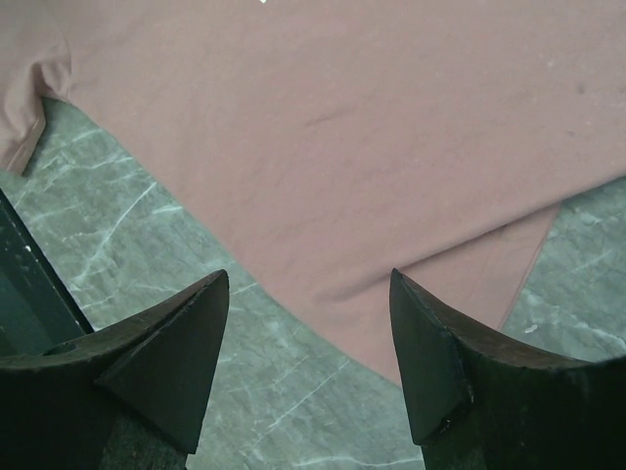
<question>How far apart are pixel (397, 196) and pixel (407, 300) in real space, point to point?</question>
<answer>17.0 centimetres</answer>
<question>Which of pixel (124, 236) and pixel (18, 415) is at the greater distance from the camera?</question>
<answer>pixel (124, 236)</answer>
<question>Find the depth of pixel (233, 369).</question>
<answer>30.0 centimetres</answer>
<question>Quick one: depth of pixel (407, 300)?</question>
<answer>11.7 centimetres</answer>
<question>Which lies at a shorter distance from the camera: pixel (397, 196) or pixel (60, 112)?</question>
<answer>pixel (397, 196)</answer>
